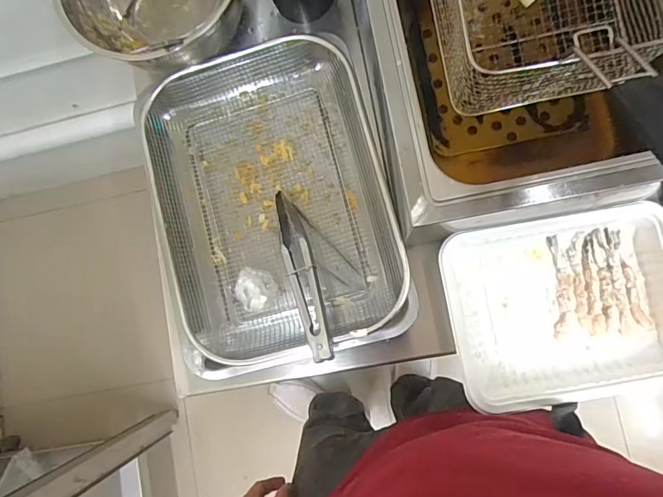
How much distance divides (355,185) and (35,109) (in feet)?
2.719

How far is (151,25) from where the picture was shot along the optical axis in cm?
64.1

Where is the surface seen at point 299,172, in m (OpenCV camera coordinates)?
(-0.043, -0.101, 0.618)

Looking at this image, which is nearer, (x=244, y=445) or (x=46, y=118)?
(x=46, y=118)

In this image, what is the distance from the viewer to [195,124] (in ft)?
2.077

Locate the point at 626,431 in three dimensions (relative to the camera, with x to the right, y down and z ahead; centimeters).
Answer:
(77.7, 48.4, 127.3)

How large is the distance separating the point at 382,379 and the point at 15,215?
4.126ft

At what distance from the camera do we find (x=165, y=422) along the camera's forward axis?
4.292 feet

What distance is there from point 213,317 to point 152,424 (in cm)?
83.9

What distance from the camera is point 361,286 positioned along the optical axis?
0.590 m

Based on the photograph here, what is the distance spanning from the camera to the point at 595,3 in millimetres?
476

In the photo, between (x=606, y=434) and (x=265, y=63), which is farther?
(x=606, y=434)

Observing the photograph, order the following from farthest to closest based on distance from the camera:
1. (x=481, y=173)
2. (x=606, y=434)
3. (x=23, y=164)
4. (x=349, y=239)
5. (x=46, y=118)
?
(x=23, y=164)
(x=606, y=434)
(x=46, y=118)
(x=349, y=239)
(x=481, y=173)

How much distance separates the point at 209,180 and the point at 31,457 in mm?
873

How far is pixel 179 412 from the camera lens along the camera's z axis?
4.414 feet

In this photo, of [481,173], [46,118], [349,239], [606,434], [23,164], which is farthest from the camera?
[23,164]

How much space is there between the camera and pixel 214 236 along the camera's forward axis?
619mm

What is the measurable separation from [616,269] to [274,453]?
1090 mm

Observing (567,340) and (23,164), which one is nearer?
(567,340)

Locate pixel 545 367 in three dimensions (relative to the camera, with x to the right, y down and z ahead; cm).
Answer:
(24.8, 13.9, 55.6)

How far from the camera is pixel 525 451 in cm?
32.1

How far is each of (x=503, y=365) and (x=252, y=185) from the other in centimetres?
37.9

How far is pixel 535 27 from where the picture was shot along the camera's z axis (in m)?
0.528
